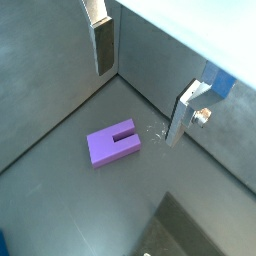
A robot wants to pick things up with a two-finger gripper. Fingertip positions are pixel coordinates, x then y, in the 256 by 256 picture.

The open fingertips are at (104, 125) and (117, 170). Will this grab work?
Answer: Yes

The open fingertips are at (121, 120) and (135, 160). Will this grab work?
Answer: Yes

